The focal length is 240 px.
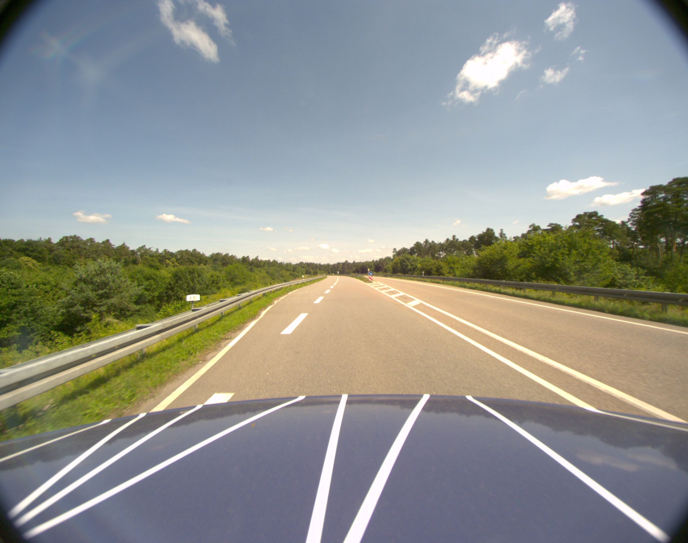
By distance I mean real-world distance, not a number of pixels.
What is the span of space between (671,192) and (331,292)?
2659 inches

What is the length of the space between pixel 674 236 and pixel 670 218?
3.35 m

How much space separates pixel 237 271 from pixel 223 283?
84.5 feet

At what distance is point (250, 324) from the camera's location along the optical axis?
26.2 ft

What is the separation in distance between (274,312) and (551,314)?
34.4 ft

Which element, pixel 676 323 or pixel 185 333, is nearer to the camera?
pixel 185 333

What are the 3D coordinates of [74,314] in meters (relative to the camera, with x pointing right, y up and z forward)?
(-24.32, -3.57, 21.66)

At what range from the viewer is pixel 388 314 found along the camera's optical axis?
30.4 feet

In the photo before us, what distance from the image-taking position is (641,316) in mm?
7346

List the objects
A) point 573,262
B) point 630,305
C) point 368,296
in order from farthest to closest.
1. point 573,262
2. point 368,296
3. point 630,305

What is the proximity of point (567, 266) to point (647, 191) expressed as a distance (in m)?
53.3

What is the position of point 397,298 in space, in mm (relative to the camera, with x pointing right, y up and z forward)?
(3138, -1441, 14459)

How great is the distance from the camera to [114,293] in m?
24.9

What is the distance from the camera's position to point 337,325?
7625 millimetres

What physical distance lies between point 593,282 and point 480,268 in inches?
328

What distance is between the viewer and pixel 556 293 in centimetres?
1022

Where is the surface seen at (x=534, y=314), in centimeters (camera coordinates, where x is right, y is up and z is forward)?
(654, -141, 834)

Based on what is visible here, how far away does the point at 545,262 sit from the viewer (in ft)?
63.8

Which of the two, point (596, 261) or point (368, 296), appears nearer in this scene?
point (368, 296)

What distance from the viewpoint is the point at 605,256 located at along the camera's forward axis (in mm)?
16902

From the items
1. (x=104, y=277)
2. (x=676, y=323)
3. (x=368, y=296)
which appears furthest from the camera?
(x=104, y=277)

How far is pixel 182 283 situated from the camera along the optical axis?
119 feet

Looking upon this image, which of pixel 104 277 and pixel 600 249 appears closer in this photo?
pixel 600 249
